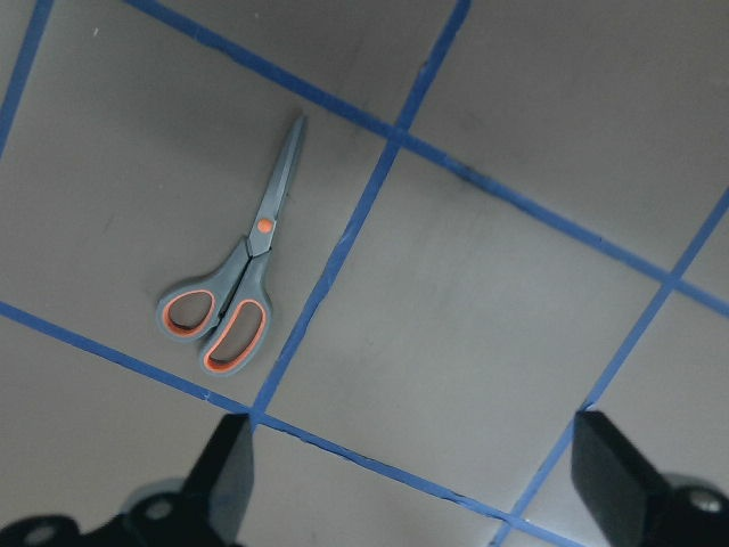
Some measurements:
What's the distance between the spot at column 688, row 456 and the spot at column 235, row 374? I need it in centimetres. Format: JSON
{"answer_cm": 37.4}
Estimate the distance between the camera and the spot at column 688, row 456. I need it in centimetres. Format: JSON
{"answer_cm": 43.3}
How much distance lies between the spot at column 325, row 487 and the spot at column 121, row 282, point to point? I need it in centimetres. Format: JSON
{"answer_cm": 22.5}
